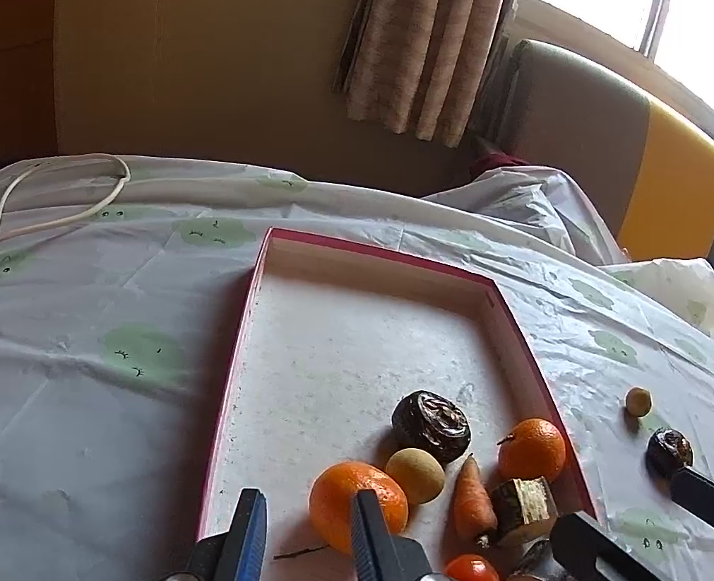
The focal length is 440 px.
### Determine whether the surface at (613,363) is located at a distance greater than 20 cm from the camera.
yes

### I want the one farther from the camera, the surface at (54,107) or the surface at (604,412).
the surface at (54,107)

### Guess how far the surface at (202,154) is from the lens.
132.1 cm

### Compute the depth of the surface at (491,297) in camera coordinates.
34.1 cm

### depth from camera for the surface at (544,389)
25.3 cm

### Not the pixel distance, the real one: how far is the surface at (613,363) from the surface at (544,389)?
16.8 cm

### I'm checking: the surface at (361,49) further than 200 cm from the camera?
no

### What's the length of the vector from the surface at (491,297) to the surface at (202,154)?
123.8 cm

